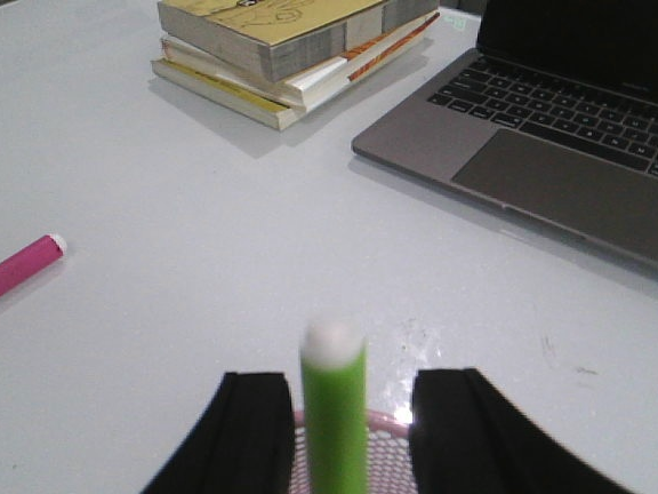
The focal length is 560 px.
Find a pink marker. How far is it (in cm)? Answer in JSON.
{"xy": [46, 251], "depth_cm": 33.0}
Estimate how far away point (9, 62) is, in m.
0.53
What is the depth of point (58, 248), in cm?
33.4
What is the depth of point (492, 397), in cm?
10.0
